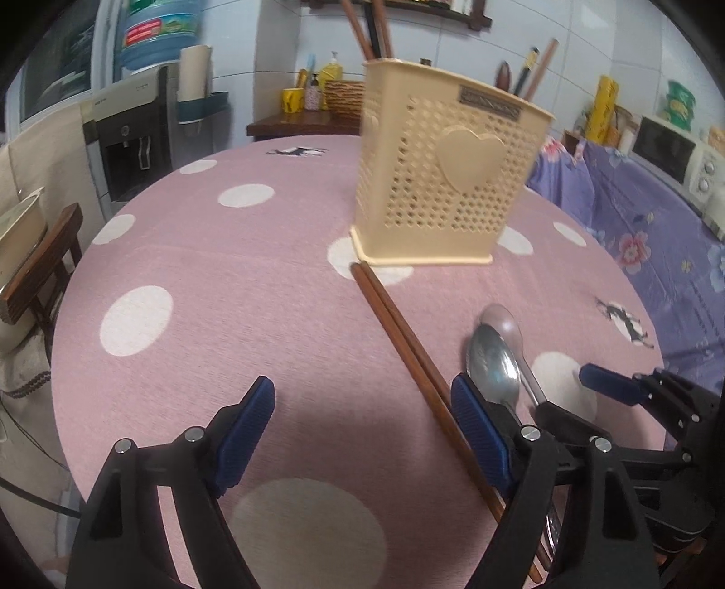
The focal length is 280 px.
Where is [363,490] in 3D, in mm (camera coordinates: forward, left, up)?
(107, 0, -86)

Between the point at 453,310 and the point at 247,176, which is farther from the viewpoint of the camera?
the point at 247,176

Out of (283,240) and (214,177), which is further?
(214,177)

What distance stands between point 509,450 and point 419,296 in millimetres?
148

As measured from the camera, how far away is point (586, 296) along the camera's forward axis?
0.786ft

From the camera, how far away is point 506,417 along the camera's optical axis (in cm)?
7.6

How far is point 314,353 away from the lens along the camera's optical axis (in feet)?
0.521

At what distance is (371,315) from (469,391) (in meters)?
0.099

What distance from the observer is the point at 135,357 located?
13.4 centimetres

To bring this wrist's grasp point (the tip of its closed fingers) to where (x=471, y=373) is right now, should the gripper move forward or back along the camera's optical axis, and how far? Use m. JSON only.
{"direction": "forward", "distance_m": 0.020}

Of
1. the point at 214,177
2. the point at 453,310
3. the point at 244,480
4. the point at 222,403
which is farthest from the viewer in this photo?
the point at 214,177

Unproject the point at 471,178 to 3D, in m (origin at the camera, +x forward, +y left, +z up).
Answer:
(0.176, -0.078, 0.091)

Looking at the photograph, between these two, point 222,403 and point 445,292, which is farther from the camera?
point 445,292

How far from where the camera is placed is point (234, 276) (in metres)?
0.197

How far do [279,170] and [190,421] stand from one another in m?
0.359

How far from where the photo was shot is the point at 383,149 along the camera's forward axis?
0.155 metres

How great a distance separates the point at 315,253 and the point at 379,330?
9.1 cm

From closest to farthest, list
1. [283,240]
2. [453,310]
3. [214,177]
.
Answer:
[453,310], [283,240], [214,177]

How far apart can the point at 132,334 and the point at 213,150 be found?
3.061ft

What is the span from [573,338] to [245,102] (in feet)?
3.294

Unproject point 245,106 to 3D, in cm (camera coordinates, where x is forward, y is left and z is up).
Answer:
(67.3, 38.3, 64.2)

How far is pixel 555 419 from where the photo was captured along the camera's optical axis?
0.393 feet

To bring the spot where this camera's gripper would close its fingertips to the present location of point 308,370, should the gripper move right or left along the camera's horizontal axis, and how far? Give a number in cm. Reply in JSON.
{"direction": "left", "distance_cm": 3.1}

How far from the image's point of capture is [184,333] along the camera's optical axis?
0.505ft

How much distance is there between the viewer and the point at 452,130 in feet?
0.479

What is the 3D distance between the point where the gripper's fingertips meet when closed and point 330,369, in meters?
0.029

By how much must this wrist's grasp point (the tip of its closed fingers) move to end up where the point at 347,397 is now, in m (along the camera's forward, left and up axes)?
(0.012, 0.008, -0.015)
